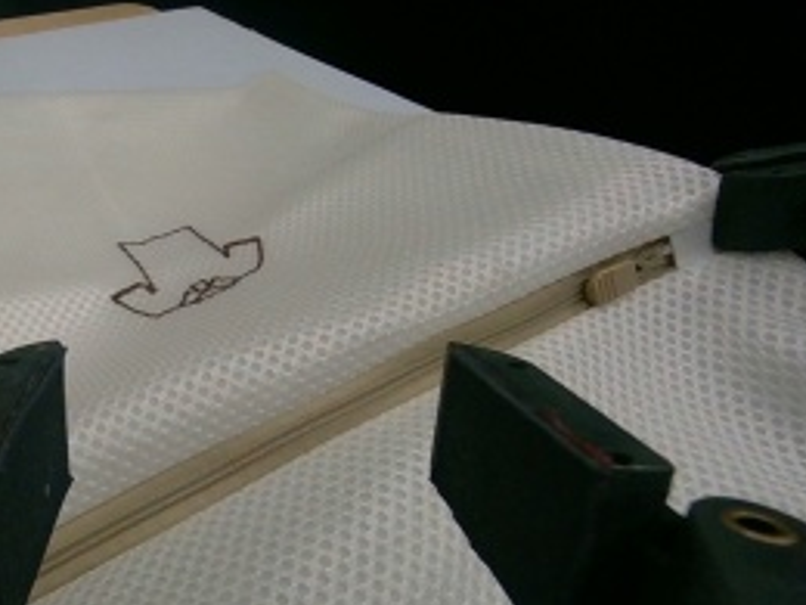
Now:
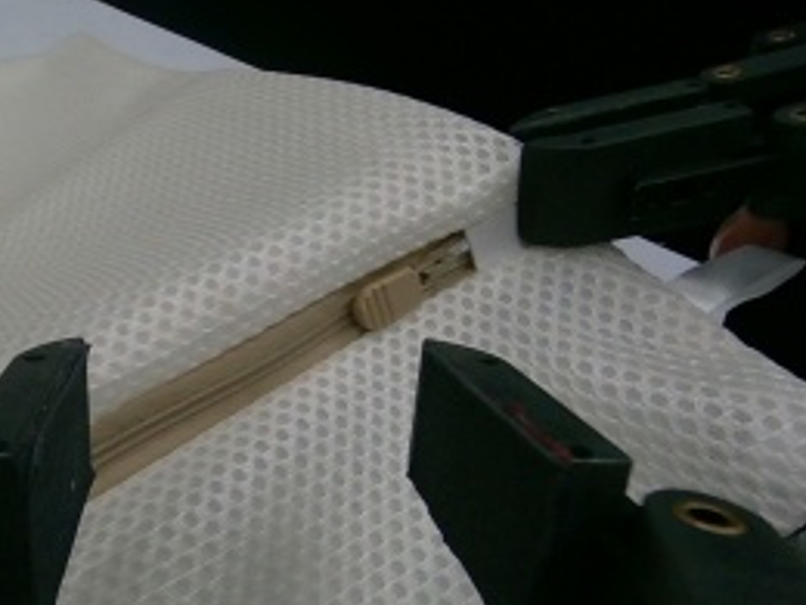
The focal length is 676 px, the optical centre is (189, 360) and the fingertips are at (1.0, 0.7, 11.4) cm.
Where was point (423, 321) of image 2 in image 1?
[637, 301]
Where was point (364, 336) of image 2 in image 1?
[592, 308]
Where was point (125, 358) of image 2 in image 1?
[411, 315]
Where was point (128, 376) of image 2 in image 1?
[412, 328]
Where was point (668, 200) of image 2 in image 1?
out of view
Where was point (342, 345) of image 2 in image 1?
[577, 313]
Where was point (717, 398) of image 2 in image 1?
out of view
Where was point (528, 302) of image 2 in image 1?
[722, 291]
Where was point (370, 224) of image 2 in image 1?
[592, 232]
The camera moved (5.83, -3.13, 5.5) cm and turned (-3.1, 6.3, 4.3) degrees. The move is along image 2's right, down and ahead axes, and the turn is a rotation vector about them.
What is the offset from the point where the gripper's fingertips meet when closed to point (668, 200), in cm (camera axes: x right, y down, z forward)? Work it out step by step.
Match in image 1: out of view, so can't triangulate
Depth: about 13.7 cm
Right of the camera = (x - centre x) * depth / focal length = (668 - 189) * 13.7 / 676 = 9.7 cm
Down from the camera = (y - centre y) * depth / focal length = (200 - 360) * 13.7 / 676 = -3.2 cm
Offset = (right, down, depth) - fingertips = (9.7, -3.2, 13.7) - (1.0, 0.7, 11.4) = (8.7, -3.9, 2.3) cm
Between the fingers? no
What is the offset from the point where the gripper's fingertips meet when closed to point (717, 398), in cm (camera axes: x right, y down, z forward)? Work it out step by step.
Match in image 1: out of view, so can't triangulate
Depth: about 10.9 cm
Right of the camera = (x - centre x) * depth / focal length = (717 - 189) * 10.9 / 676 = 8.5 cm
Down from the camera = (y - centre y) * depth / focal length = (398 - 360) * 10.9 / 676 = 0.6 cm
Offset = (right, down, depth) - fingertips = (8.5, 0.6, 10.9) - (1.0, 0.7, 11.4) = (7.5, -0.1, -0.5) cm
Between the fingers? no
